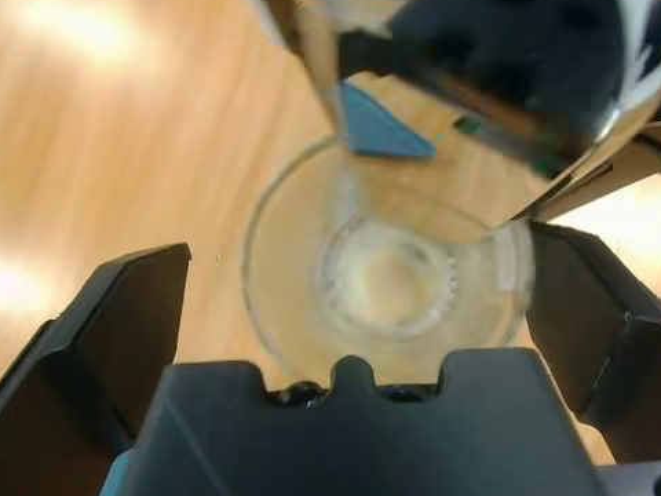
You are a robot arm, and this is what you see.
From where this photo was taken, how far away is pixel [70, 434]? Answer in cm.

7.5 centimeters.

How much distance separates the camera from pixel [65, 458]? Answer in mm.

73 millimeters.

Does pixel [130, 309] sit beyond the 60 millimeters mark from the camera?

Yes.

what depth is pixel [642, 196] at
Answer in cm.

18.6 centimeters.

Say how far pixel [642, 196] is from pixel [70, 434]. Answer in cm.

23.2 centimeters.

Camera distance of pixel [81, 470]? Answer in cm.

7.6 centimeters.

